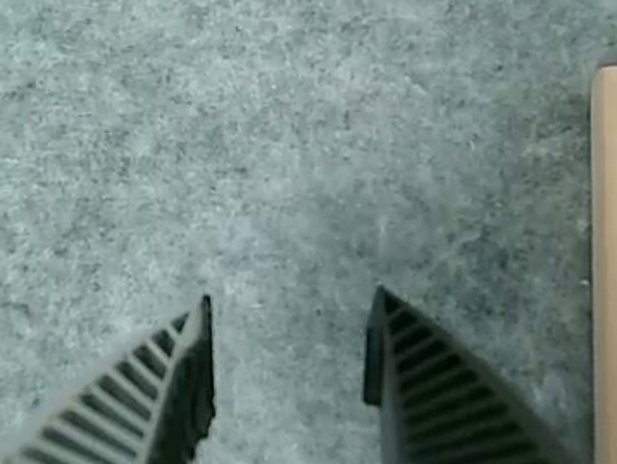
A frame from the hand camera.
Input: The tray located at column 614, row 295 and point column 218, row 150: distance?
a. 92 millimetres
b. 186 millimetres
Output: a. 92 millimetres
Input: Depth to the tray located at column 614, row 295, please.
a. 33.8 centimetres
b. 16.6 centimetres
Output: b. 16.6 centimetres
